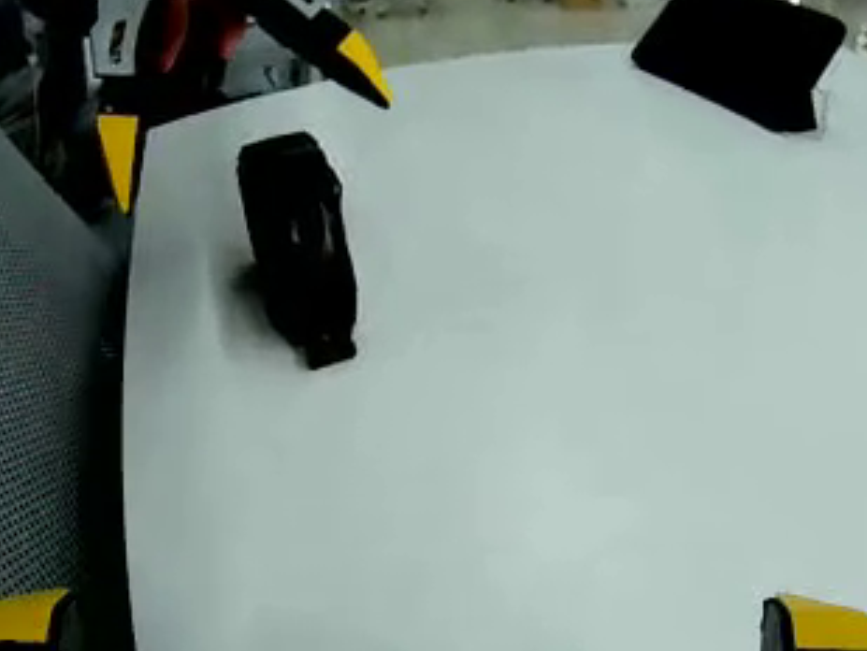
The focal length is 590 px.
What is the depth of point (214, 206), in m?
0.41
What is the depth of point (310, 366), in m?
0.28
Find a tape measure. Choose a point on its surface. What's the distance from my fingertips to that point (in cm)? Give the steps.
Where the fingertips would meet: pixel (438, 577), depth ≈ 12.5 cm
Tape measure: pixel (296, 237), depth ≈ 27.1 cm
Forward = object depth - fingertip depth = 27.1 - 12.5 = 14.6 cm
Right of the fingertips ≈ -6.2 cm
Down from the fingertips ≈ -9.4 cm
Straight-line distance = sqrt(forward^2 + right^2 + down^2) = sqrt(14.6^2 + (-6.2)^2 + (-9.4)^2) = 18.4 cm
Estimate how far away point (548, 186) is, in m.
0.39
